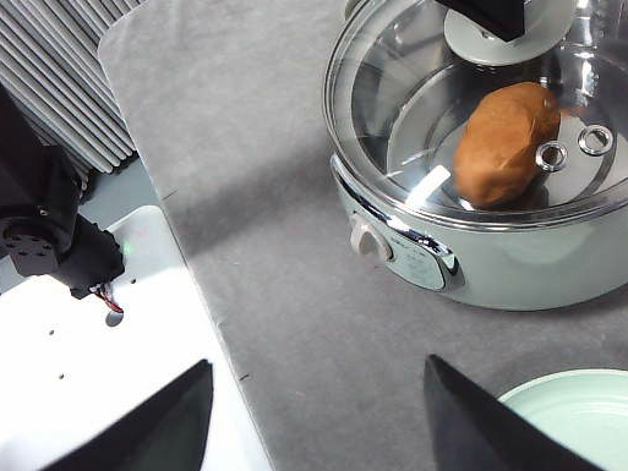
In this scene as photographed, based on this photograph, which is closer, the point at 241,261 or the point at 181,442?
the point at 181,442

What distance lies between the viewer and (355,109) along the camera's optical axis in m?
0.395

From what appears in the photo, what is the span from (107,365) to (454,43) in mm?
392

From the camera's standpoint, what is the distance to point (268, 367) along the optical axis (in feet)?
1.465

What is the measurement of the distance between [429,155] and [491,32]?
156mm

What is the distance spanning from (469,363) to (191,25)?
0.538 metres

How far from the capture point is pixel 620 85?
15.57 inches

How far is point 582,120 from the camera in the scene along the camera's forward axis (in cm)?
42.6

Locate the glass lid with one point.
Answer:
(527, 87)

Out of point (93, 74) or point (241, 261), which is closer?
point (241, 261)

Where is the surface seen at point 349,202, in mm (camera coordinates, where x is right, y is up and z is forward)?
(24, 22, 376)

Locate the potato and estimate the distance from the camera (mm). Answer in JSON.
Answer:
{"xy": [507, 142], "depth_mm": 354}

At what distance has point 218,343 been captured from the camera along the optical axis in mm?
473

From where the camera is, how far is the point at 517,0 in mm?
289

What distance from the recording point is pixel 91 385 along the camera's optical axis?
49.3 centimetres

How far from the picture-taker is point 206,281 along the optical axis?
1.664 feet

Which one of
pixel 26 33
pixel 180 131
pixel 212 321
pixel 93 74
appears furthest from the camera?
pixel 93 74

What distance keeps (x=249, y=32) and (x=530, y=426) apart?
63.8 centimetres

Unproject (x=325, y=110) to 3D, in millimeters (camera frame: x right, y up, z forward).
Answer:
(7, 84, 375)
